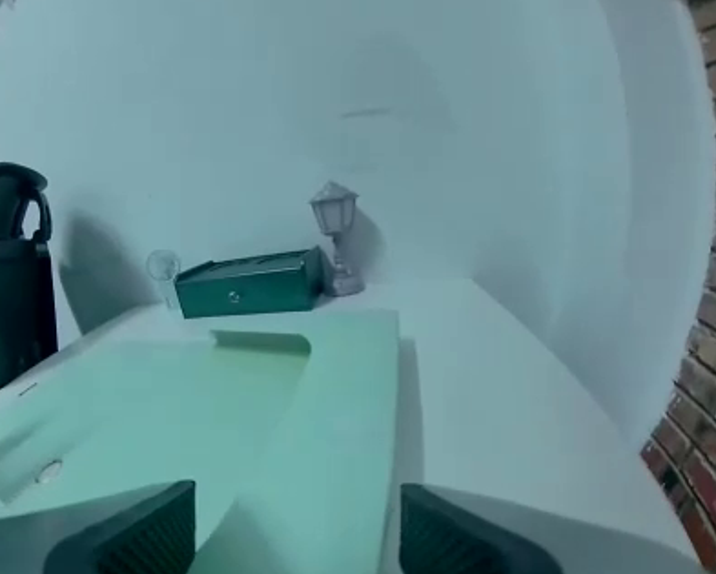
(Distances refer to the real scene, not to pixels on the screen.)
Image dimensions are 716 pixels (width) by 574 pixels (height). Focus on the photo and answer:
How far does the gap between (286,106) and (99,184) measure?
0.49m

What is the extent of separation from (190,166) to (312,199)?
276mm

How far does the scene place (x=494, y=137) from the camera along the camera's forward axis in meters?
0.46

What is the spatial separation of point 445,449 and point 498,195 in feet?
1.50

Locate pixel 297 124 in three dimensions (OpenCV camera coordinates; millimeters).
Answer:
(-95, -293, 464)

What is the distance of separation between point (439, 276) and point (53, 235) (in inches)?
40.60

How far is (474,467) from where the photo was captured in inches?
5.61

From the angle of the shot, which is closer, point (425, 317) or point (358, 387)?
point (358, 387)

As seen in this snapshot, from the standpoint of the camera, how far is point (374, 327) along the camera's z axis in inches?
7.60

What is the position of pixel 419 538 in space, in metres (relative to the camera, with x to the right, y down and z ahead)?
(0.022, 0.072, 0.061)

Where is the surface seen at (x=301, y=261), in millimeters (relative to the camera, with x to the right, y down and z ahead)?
(-86, -41, 422)

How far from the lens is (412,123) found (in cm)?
45.8

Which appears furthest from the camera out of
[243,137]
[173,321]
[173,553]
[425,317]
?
[243,137]

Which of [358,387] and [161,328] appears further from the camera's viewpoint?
[161,328]

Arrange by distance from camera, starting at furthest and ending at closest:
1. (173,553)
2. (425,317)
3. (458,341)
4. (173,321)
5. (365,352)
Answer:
1. (173,321)
2. (425,317)
3. (458,341)
4. (365,352)
5. (173,553)

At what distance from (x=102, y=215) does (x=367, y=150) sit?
0.63 meters

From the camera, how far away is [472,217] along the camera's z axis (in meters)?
0.50

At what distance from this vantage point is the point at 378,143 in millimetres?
470

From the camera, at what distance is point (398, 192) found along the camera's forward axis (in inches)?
19.35

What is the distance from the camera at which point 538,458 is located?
0.474ft

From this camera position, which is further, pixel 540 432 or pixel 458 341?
pixel 458 341

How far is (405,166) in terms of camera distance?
479 millimetres

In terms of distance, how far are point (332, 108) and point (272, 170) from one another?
0.15 m
